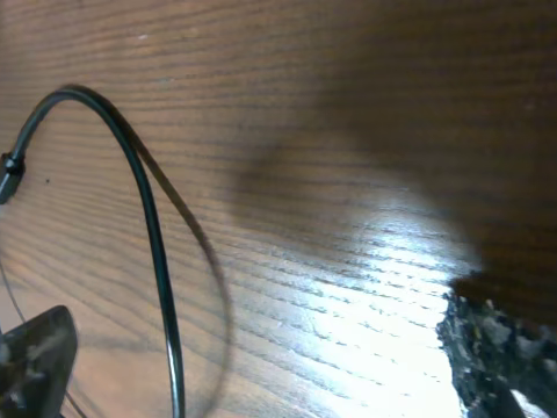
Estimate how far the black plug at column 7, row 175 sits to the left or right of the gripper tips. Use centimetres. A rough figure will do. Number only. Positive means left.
13
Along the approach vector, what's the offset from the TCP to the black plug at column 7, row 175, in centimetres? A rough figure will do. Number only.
11
